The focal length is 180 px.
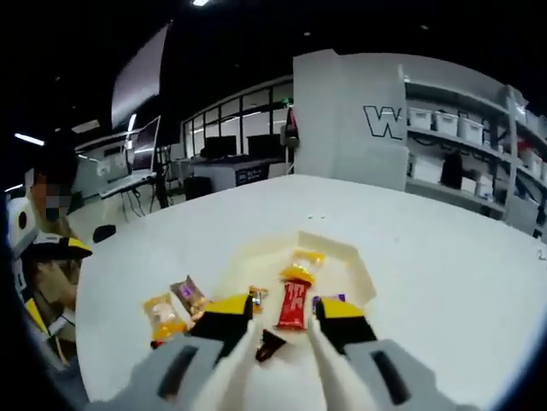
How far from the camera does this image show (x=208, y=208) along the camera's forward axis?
1.876 feet

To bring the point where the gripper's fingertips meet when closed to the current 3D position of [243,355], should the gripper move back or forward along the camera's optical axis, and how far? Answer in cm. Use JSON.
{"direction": "back", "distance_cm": 7.7}

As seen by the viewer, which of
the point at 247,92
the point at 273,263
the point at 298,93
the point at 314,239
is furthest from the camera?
the point at 247,92

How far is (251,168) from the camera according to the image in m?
2.27

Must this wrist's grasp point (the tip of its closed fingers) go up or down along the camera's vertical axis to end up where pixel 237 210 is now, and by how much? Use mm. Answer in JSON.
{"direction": "up", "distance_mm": 69}

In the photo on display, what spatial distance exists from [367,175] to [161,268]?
1.05 metres

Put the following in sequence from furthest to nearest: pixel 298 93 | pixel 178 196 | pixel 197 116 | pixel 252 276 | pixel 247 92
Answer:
1. pixel 197 116
2. pixel 178 196
3. pixel 247 92
4. pixel 298 93
5. pixel 252 276

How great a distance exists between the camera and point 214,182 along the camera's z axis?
239.8 centimetres

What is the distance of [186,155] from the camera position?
4.93 meters

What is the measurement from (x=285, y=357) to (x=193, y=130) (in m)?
6.09

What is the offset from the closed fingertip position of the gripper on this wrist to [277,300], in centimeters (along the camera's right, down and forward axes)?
(-1.8, 5.7, 8.6)

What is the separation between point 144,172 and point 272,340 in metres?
0.81

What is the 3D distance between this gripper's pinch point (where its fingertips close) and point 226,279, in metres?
0.13

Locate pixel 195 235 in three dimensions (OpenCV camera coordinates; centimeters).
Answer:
(-20.9, 5.1, 39.2)

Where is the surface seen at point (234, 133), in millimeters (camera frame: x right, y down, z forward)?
(-1183, -2026, 4019)

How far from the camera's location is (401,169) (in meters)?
0.81

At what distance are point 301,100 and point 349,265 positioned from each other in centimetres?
268.6

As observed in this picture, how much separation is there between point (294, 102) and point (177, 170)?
3729mm

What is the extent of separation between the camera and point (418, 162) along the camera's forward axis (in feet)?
4.89

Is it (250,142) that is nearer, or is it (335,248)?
(335,248)

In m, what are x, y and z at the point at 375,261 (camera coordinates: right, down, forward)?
(0.173, 0.087, 0.291)

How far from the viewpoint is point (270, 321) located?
0.601 ft

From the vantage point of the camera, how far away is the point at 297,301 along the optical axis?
0.641 ft

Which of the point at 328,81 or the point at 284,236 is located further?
the point at 328,81

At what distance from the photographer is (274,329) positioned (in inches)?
6.78

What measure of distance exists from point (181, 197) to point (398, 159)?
153.42 inches
